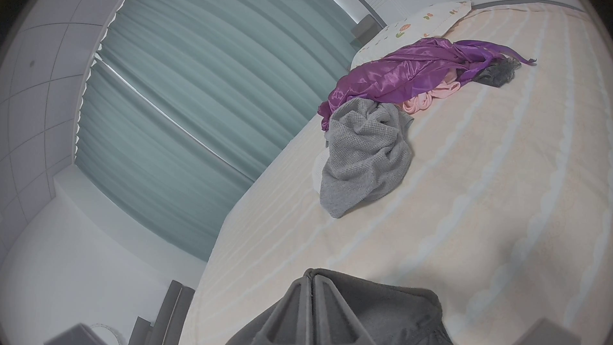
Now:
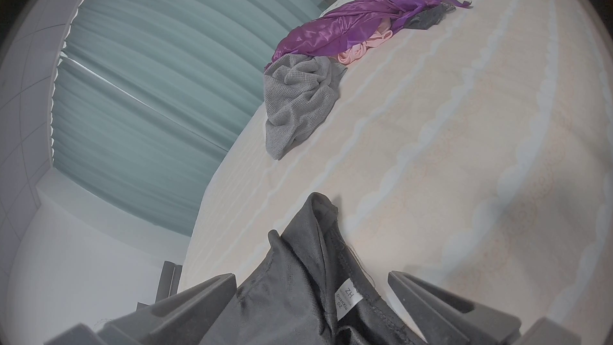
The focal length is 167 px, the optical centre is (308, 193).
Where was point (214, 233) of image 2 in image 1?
[241, 278]
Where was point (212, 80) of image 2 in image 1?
[245, 110]
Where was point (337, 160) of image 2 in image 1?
[434, 243]
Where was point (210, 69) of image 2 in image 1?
[244, 98]
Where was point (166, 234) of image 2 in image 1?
[179, 253]
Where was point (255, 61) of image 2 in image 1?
[287, 94]
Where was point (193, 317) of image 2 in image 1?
on the gripper
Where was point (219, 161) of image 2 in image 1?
[244, 190]
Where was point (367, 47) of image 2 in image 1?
[433, 97]
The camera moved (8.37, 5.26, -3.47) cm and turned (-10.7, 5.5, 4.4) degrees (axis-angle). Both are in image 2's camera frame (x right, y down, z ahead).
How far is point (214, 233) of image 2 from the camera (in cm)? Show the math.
In image 1: (241, 278)
Lens distortion: too large to triangulate
Estimated depth ≈ 48.9 cm
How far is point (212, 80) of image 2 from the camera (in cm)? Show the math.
In image 1: (245, 110)
Lens distortion: too large to triangulate
Estimated depth ≈ 108.4 cm
